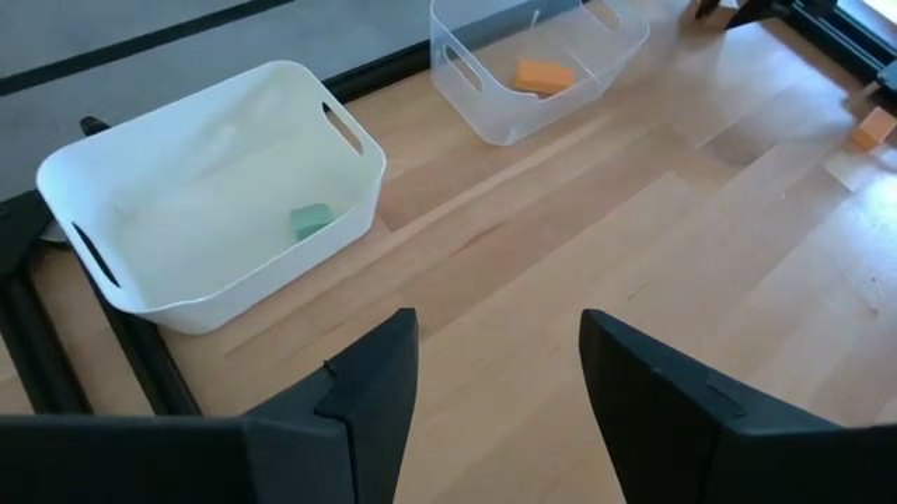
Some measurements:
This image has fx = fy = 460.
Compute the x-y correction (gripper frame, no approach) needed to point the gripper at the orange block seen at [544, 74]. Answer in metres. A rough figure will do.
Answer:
It's 0.09 metres right and 0.07 metres up.
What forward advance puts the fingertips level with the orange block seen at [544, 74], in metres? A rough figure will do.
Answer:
Approximately 0.43 metres.
